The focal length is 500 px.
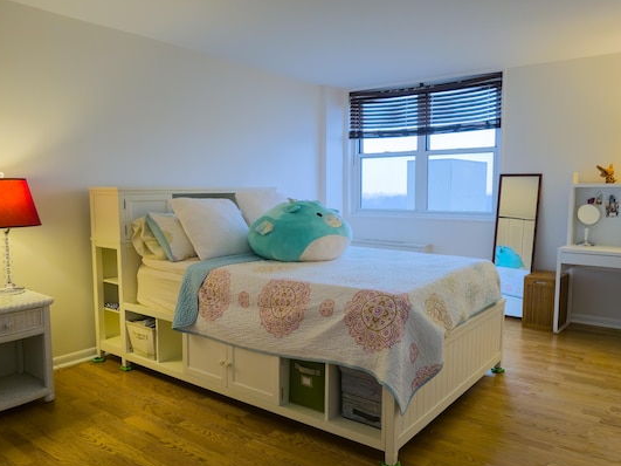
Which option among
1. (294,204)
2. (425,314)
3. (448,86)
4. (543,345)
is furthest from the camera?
(448,86)

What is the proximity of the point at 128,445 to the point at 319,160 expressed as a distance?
12.4ft

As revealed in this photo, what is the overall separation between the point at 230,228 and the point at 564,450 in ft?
7.24

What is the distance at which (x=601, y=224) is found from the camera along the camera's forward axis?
168 inches

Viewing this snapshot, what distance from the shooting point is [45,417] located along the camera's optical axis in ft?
8.58

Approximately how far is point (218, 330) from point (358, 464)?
1009 mm

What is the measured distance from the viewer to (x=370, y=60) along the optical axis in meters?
4.35

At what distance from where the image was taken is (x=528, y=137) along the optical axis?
4591 mm

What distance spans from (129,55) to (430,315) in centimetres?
282

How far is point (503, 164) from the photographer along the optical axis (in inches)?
186

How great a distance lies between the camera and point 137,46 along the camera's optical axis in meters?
3.66

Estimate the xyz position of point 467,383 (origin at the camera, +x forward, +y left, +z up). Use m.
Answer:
(2.83, -0.88, -0.85)

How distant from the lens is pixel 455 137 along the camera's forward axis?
511 cm

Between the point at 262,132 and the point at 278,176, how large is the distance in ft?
1.53

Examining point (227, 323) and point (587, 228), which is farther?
point (587, 228)

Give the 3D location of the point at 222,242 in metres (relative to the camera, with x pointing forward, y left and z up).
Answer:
(3.19, 0.56, -0.06)

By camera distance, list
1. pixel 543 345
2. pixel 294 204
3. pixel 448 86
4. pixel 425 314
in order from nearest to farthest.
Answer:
pixel 425 314 < pixel 294 204 < pixel 543 345 < pixel 448 86

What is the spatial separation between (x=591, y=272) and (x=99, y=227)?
3.99 metres

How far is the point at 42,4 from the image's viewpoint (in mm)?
3014

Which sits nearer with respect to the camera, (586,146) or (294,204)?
(294,204)

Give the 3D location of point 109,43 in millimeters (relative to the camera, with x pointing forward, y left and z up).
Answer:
(3489, 1409, 1322)

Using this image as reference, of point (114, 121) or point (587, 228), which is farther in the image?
point (587, 228)

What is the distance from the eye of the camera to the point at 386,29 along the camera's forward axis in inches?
138
